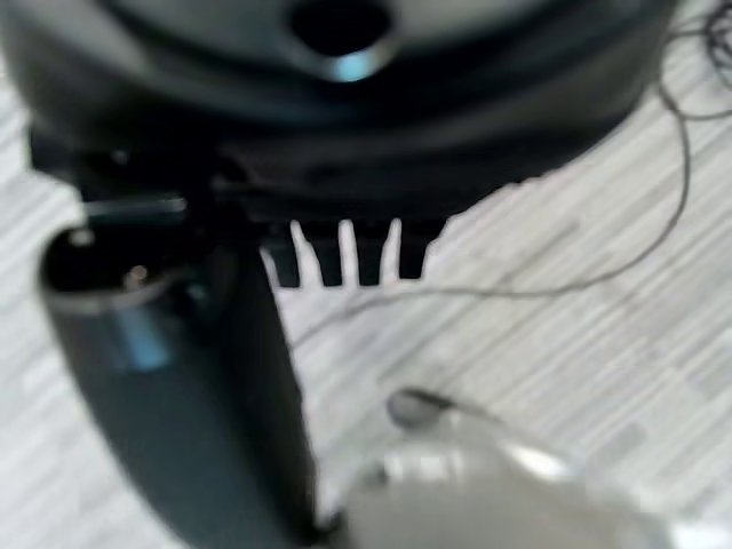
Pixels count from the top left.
### Guess how far the point at (525, 373) is from the lens. In millimeters, please. Leave out the unit.
609

### Estimate the camera's range to the point at (474, 291). In millimeters, please. Leave out the unit.
631

### Of the point at (533, 57) and the point at (483, 527), is the latter farther from the camera?
yes

